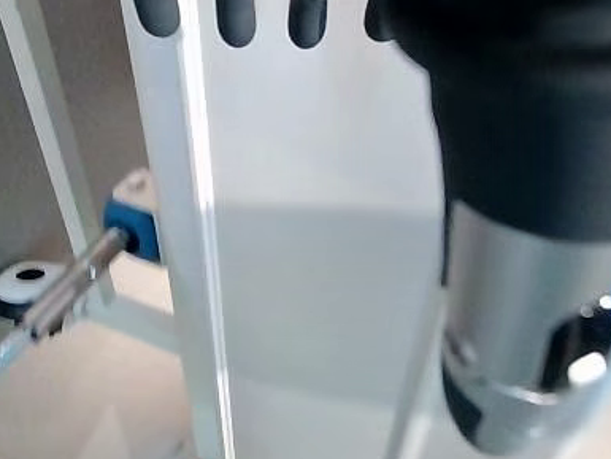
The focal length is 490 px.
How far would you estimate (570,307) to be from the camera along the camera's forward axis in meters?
0.07

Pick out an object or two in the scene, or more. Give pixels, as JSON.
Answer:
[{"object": "crank", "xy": [21, 326]}]

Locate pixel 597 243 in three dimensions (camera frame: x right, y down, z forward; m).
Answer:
(0.036, 0.002, 0.064)

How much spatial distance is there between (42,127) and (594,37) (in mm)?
541

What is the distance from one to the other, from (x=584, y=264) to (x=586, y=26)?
0.03m

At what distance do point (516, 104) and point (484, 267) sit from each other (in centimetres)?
2.7

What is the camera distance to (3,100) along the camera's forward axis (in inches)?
22.88

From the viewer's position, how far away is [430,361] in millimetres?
243

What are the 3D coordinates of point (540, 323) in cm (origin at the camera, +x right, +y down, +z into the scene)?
(3.4, 1.4, 7.4)

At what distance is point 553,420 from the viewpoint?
8.8 centimetres

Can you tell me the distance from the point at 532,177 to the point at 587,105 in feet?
0.04

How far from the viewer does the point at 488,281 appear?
0.244ft

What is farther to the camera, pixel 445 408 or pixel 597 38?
pixel 445 408

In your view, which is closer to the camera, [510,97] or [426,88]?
[510,97]

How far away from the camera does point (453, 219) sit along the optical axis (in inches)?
2.94

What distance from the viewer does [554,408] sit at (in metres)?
0.09

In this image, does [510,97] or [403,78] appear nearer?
[510,97]

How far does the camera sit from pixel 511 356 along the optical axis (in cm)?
8.0
